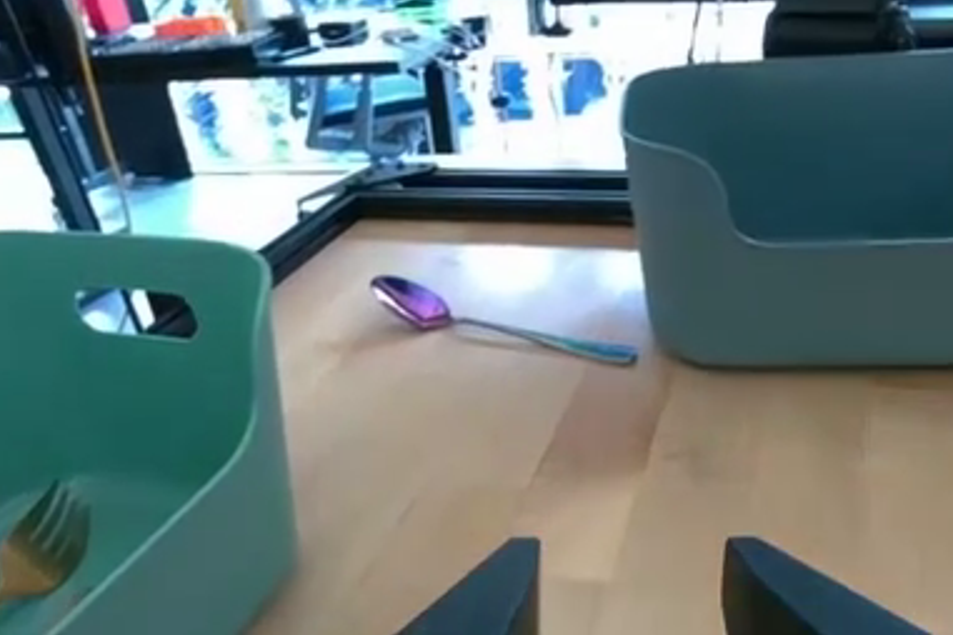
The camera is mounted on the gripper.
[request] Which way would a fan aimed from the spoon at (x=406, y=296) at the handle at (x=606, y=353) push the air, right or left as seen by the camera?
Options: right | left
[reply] right
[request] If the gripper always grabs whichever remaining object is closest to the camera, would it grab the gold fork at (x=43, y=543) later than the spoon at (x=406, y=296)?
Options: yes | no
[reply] no
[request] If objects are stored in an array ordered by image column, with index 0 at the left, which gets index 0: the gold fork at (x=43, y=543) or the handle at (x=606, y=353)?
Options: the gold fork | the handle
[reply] the gold fork
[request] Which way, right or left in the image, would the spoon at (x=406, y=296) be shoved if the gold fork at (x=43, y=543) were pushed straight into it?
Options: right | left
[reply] right
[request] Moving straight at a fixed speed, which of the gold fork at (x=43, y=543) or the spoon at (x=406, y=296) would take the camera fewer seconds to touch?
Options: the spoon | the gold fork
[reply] the gold fork
